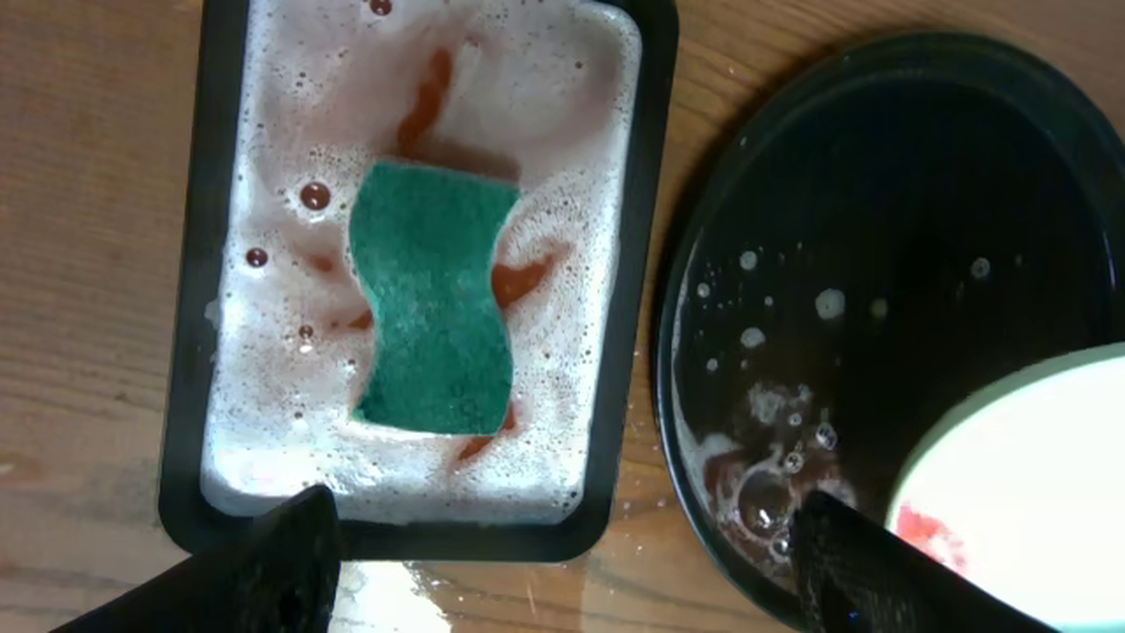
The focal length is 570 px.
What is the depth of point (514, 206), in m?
0.27
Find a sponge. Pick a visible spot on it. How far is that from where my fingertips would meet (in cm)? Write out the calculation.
Where the fingertips would meet: pixel (560, 520), depth: about 9.5 cm
Sponge: pixel (436, 299), depth: about 24.8 cm
Ahead = object depth - fingertip depth = 24.8 - 9.5 = 15.3 cm
Right of the fingertips: about -5.5 cm
Down from the fingertips: about -4.2 cm
Straight-line distance = sqrt(ahead^2 + right^2 + down^2) = sqrt(15.3^2 + (-5.5)^2 + (-4.2)^2) = 16.8 cm
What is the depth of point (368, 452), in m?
0.27
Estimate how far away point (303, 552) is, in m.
0.08
